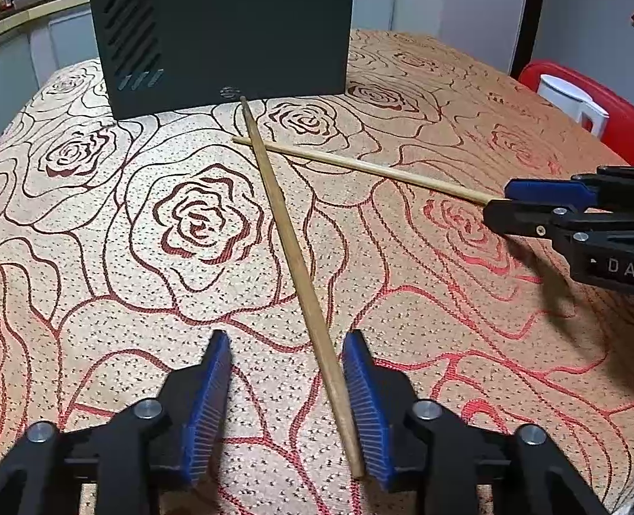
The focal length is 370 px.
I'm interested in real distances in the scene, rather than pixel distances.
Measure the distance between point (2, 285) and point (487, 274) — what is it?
24.4 centimetres

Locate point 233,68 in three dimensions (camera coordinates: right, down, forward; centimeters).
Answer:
(-6.5, -15.3, 26.3)

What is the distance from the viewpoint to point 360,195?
20.0cm

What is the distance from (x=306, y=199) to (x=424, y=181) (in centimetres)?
7.4

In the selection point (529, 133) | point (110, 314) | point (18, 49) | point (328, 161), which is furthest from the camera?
point (18, 49)

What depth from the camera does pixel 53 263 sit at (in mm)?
148

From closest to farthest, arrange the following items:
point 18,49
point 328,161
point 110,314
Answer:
1. point 110,314
2. point 328,161
3. point 18,49

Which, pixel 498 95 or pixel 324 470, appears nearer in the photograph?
pixel 324 470

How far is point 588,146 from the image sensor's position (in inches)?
12.26

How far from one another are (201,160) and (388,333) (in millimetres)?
156

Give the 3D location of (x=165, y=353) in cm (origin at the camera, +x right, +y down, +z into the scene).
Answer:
(-5.6, 3.6, 12.5)

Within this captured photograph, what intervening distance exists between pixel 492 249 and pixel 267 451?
14.6 centimetres

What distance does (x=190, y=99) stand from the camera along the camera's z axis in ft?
0.890

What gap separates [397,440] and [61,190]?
0.754 feet

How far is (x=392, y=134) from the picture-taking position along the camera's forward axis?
0.257 metres

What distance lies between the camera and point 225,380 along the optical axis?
0.359 ft

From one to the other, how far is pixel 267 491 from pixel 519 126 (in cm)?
36.6

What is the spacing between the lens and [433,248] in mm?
175

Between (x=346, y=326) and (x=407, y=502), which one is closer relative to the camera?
(x=407, y=502)

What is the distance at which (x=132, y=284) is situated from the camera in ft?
0.475

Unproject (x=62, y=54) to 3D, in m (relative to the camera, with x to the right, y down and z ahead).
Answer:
(-0.774, -0.635, 0.800)

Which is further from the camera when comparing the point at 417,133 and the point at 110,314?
the point at 417,133

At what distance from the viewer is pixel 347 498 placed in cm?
9.5
